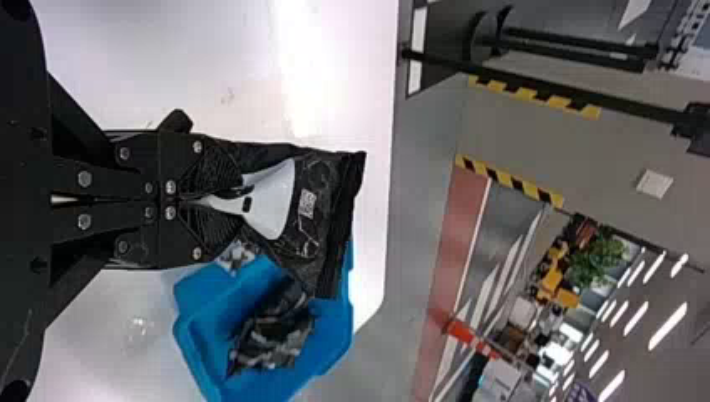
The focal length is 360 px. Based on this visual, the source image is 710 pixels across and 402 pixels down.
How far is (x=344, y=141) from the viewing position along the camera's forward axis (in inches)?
20.30

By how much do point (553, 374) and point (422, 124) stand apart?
8.02m

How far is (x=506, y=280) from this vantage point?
21.865 ft

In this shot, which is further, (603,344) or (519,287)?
(519,287)

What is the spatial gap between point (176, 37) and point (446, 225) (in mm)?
3127

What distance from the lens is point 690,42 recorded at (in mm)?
8900

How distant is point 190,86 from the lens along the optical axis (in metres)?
0.32

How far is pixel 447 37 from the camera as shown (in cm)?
201.0

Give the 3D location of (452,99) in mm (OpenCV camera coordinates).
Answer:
(634, -652, 2354)

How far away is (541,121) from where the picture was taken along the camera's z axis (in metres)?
2.19

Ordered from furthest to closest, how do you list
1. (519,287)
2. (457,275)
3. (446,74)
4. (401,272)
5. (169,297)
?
(519,287) > (457,275) > (401,272) > (446,74) > (169,297)

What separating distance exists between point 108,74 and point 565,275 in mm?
9797

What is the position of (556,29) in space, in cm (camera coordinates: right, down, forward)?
(184.2, -156.2, 328.5)

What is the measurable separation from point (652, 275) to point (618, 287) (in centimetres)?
83.5

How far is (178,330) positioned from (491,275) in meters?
5.74

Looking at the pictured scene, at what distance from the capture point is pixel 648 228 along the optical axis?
2.03 m

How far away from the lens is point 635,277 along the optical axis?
772.5cm

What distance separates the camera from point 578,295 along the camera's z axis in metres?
8.41

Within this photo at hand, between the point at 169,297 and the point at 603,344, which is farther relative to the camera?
the point at 603,344

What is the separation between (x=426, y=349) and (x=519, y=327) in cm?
481.6

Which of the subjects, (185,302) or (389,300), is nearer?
(185,302)

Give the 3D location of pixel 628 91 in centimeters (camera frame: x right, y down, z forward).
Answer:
(153.8, -61.1, 201.9)

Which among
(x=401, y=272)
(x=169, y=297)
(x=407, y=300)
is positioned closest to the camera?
(x=169, y=297)
